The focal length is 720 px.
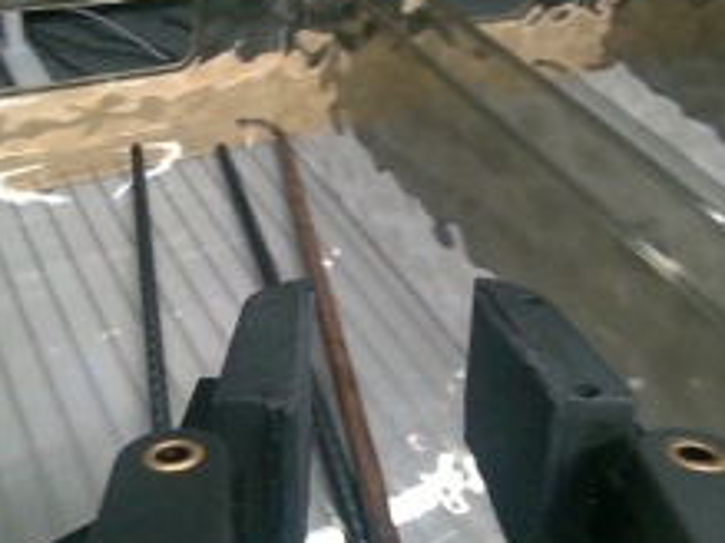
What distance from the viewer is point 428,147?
0.231m

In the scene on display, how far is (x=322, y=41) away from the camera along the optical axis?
26.7 centimetres

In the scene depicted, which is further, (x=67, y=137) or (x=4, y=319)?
(x=67, y=137)

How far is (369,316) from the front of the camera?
23.8cm

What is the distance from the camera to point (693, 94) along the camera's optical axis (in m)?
0.353

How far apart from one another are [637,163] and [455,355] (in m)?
0.079

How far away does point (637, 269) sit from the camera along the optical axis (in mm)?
175

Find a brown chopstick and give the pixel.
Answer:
(322, 276)

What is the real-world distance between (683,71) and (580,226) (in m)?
0.213

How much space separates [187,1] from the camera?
0.251m

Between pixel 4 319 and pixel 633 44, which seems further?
pixel 633 44

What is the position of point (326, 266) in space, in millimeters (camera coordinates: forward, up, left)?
(251, 2, 13)

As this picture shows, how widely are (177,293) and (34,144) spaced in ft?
0.262

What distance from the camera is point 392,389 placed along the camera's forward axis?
0.219m

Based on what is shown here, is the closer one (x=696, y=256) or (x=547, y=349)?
(x=547, y=349)

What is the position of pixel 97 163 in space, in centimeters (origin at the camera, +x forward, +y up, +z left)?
(26.2, 4.0, 9.8)

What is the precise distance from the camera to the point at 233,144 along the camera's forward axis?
11.37 inches
